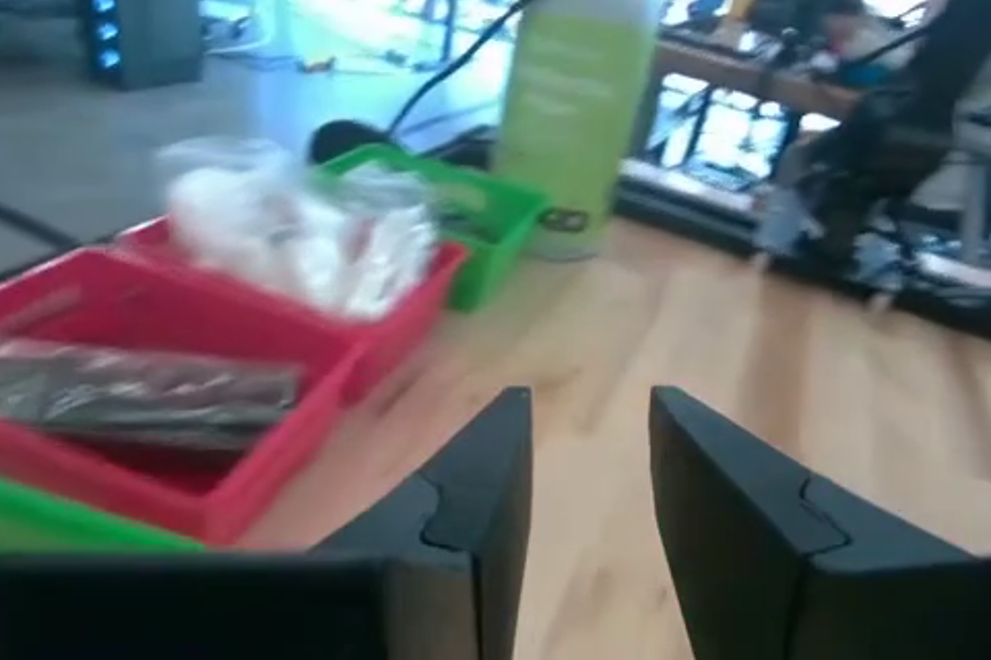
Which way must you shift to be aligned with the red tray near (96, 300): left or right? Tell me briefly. Hmm, left.
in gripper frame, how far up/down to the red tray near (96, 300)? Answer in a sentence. Move 57 mm down.
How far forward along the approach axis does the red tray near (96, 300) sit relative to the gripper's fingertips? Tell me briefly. 205 mm more.
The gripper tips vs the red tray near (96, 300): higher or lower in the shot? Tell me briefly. The gripper tips are lower in the shot.
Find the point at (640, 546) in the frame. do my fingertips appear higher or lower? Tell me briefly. The fingertips are higher in the frame.
